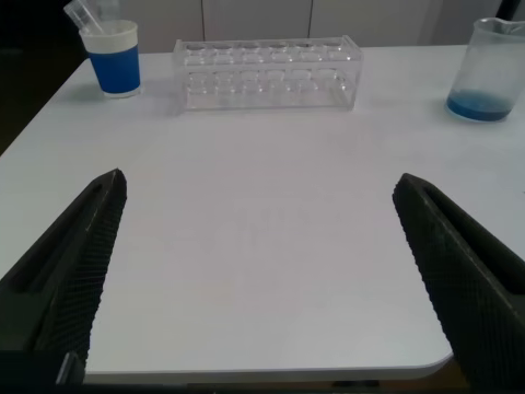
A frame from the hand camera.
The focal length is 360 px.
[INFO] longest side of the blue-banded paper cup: 10.4 centimeters
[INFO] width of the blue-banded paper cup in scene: 6.2 centimeters
